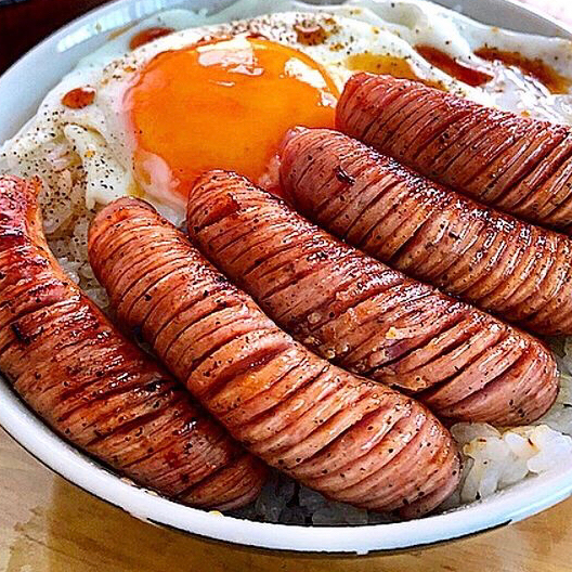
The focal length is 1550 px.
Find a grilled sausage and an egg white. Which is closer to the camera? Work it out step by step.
Grilled sausage: at (369, 310), depth: about 31.2 cm
Egg white: at (342, 34), depth: about 39.9 cm
Depths: 31.2 < 39.9
Answer: grilled sausage
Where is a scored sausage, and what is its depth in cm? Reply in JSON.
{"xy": [463, 238], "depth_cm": 32.6}
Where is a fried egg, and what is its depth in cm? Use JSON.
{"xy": [270, 91], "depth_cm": 38.0}
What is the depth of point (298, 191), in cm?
34.5
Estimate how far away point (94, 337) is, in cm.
31.1
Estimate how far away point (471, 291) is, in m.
0.32
